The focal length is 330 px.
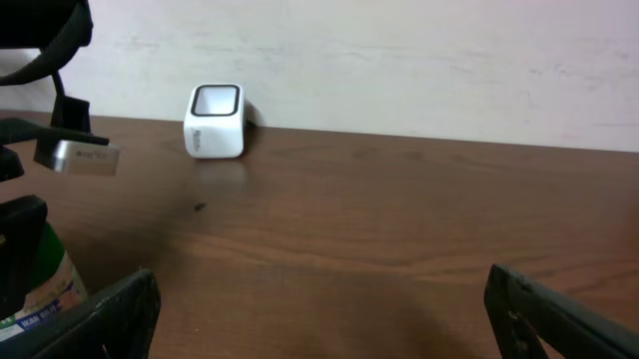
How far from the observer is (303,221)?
0.378 metres

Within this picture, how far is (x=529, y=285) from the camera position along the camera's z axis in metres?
0.078

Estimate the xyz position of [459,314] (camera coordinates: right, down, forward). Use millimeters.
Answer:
(122, 117, 275)

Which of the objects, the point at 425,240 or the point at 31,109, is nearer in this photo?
the point at 425,240

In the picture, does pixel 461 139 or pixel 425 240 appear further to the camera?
pixel 461 139

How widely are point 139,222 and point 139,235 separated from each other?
0.025m

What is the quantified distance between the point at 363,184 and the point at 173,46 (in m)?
0.414

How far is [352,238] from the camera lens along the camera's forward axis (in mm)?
355

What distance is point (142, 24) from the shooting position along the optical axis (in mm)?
551

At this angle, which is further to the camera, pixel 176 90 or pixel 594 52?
pixel 176 90

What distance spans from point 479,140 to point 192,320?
54.2cm

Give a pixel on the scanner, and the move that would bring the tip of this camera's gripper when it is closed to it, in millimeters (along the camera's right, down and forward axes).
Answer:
(215,123), offset (-150, -116, 383)

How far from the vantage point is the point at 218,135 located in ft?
1.579

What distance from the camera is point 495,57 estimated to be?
51.0 cm

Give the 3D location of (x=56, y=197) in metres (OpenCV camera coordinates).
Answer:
(-0.331, 0.025, 0.408)

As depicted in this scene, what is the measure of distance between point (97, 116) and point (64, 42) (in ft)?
1.804

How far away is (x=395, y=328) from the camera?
263 millimetres

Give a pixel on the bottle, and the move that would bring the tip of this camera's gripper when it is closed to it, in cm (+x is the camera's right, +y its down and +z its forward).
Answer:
(35,290), offset (-18.7, 4.0, 11.9)

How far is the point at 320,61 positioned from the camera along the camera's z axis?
54.7cm

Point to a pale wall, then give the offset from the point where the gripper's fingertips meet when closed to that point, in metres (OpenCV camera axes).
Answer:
(399, 60), offset (0.137, -0.229, 0.435)
